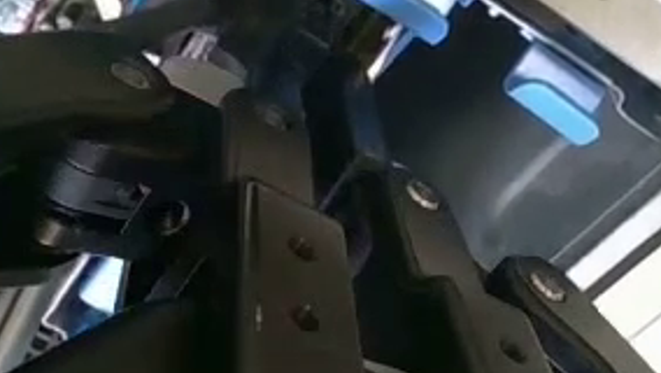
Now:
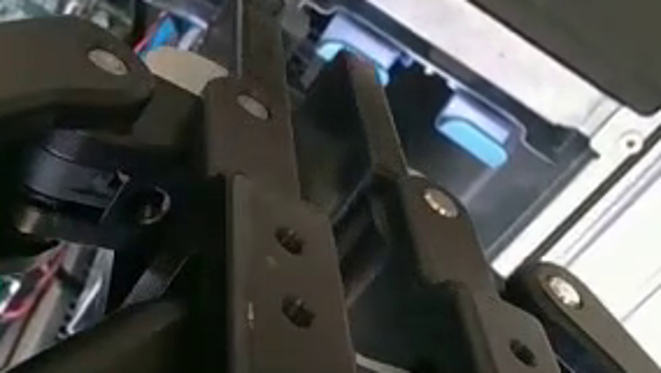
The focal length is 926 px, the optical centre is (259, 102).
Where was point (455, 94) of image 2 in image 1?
[531, 47]
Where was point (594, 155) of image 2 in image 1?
out of view
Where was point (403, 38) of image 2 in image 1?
out of view
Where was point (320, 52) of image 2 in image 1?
out of view
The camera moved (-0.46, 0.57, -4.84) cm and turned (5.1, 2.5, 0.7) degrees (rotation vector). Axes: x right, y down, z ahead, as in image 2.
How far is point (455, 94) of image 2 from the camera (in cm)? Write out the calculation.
Match in image 1: (531, 47)
Lens distortion: small
Without the rotation = (531, 47) rotated by (-5.1, -2.5, -0.7) degrees = (487, 127)
Shift in y = 127 - 94 = 33 px
Pixels from centre = 127 - 102 = 25 px
Depth = (focal length * move down - pixels from centre * move ahead) / shift = (926 * 0.57 - 25 * (-4.84)) / 33 = (527.82 - (-121)) / 33 = 648.82 / 33 = 19.7 cm
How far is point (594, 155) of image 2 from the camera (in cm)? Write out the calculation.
Match in image 1: out of view, so can't triangulate
Depth: about 19.0 cm
